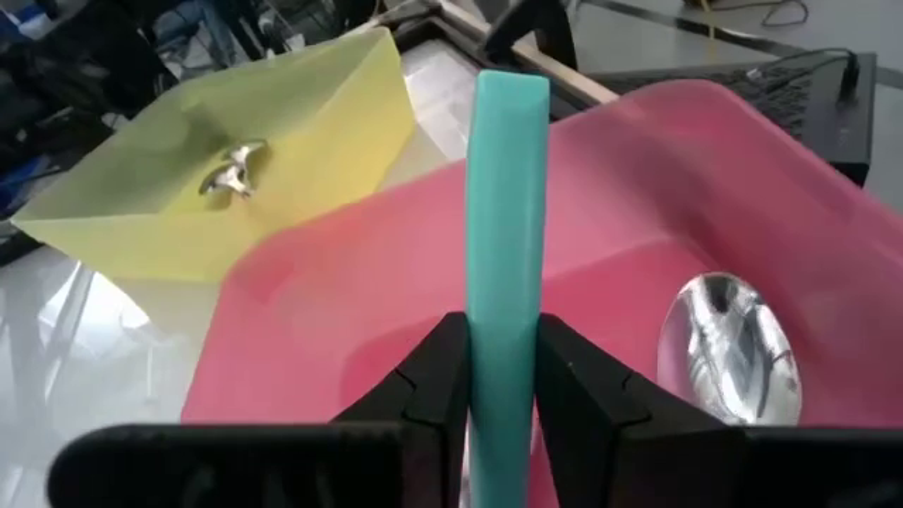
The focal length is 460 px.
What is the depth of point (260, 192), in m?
0.219
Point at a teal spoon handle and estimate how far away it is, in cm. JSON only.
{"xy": [507, 184], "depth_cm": 9.2}
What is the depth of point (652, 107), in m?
0.164
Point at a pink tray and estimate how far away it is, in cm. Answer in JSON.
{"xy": [833, 242], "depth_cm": 12.6}
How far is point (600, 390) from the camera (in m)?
0.070
